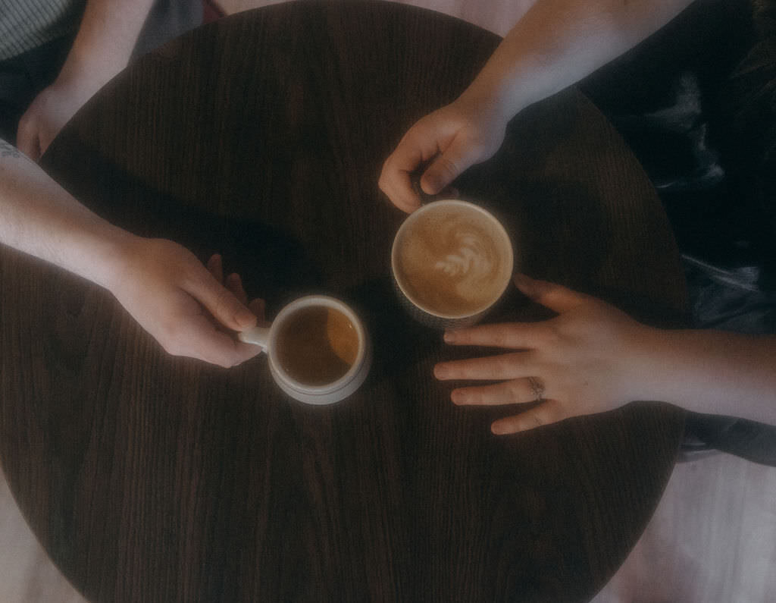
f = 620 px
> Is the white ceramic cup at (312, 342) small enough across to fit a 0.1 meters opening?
Yes
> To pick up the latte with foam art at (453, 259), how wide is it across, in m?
0.09 meters
